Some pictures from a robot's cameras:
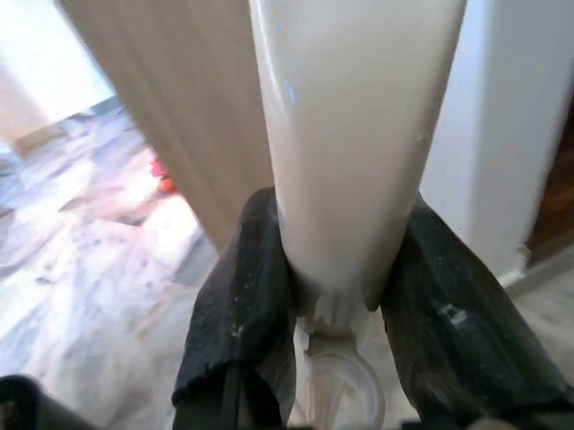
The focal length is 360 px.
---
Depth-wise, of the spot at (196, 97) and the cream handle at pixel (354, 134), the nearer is the cream handle at pixel (354, 134).
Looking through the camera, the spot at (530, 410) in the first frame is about 8 cm away.
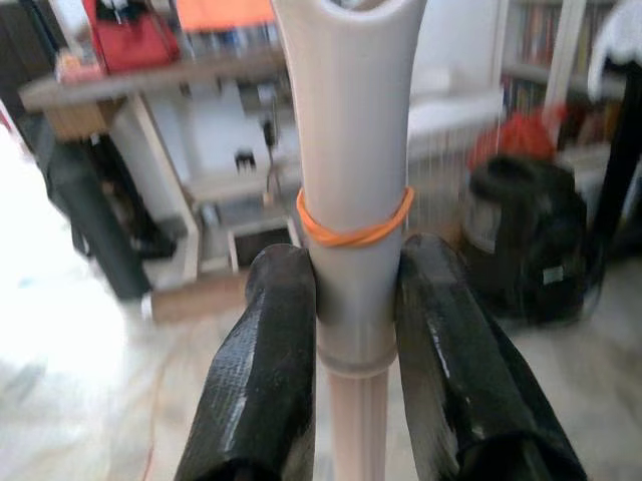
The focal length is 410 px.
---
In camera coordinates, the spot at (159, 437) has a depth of 98 cm.
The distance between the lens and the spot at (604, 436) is 86 cm.
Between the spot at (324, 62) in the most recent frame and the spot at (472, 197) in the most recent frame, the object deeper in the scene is the spot at (472, 197) in the most recent frame.
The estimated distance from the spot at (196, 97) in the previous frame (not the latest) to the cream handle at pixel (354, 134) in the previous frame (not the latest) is 79 cm.
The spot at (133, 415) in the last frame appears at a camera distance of 104 cm.
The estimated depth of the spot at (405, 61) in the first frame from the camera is 8 cm.
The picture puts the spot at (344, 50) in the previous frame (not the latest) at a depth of 8 cm.
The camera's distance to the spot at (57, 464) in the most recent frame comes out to 96 cm.
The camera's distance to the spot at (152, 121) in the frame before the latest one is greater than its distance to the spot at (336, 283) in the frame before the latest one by 74 cm.
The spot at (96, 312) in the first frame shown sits 123 cm from the camera.
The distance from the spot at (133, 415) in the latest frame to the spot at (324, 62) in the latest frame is 119 cm.
